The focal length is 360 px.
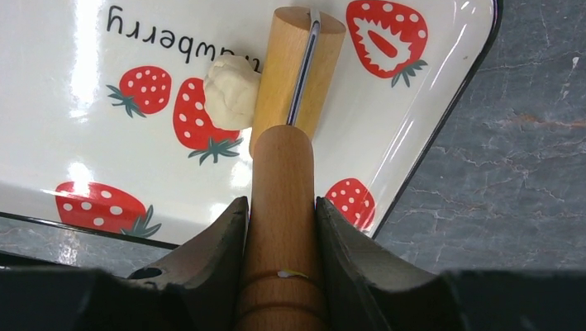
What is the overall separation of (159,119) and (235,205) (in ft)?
0.475

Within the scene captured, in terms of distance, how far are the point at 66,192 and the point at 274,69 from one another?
195 mm

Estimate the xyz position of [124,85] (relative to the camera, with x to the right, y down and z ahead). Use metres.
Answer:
(-0.111, -0.053, 0.233)

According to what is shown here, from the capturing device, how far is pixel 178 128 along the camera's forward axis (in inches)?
9.92

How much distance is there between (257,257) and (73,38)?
0.634ft

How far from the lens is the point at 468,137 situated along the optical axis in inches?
11.13

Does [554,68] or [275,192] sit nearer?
[275,192]

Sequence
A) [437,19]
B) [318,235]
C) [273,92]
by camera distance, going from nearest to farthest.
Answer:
[318,235] → [273,92] → [437,19]

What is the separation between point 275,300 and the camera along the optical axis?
0.099m

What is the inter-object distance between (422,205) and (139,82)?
0.813 ft

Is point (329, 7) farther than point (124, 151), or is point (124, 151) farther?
point (124, 151)

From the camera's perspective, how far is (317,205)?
132 mm

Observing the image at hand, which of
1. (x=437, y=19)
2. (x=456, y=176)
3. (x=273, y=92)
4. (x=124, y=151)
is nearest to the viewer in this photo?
(x=273, y=92)

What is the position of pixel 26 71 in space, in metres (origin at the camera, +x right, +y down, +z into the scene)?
(-0.170, -0.060, 0.222)

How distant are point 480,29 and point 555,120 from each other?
4.29 inches

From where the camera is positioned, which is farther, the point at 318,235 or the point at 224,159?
the point at 224,159

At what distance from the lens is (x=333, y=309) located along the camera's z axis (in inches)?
3.20

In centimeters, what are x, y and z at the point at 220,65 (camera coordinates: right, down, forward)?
(-4.6, -6.3, 22.4)

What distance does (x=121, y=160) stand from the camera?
26.1 cm

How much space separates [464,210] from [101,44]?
316 millimetres

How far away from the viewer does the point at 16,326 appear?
0.031m

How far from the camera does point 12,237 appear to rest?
0.958 feet

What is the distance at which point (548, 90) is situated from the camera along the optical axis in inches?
10.56
